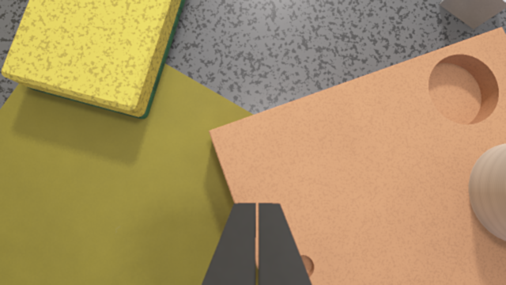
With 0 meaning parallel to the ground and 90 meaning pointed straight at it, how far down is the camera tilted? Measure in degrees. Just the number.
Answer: 82
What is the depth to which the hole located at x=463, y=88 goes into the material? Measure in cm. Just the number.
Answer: 1.2
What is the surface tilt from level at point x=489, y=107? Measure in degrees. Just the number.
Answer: 90
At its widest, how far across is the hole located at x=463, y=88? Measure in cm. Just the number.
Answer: 3.8
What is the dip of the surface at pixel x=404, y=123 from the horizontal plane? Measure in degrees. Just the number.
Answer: 0
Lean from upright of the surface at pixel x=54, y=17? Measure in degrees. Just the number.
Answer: 90
